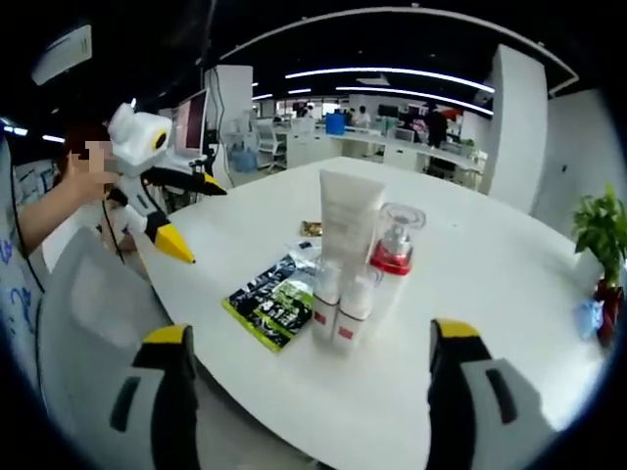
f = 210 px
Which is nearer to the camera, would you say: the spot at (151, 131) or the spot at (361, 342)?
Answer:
Pretty sure it's the spot at (151, 131).
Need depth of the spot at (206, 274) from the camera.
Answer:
It's about 12.5 inches away.
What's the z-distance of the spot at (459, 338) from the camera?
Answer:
Approximately 2.7 inches.
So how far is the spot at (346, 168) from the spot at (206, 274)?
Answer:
Approximately 31.2 inches.
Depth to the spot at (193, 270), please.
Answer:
Somewhere near 12.7 inches.
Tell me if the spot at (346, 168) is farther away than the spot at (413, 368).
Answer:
yes
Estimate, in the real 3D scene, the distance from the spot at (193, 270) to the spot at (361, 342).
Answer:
I'd say 11.8 inches.
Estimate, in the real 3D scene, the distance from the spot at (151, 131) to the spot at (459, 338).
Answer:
About 11.9 inches apart.
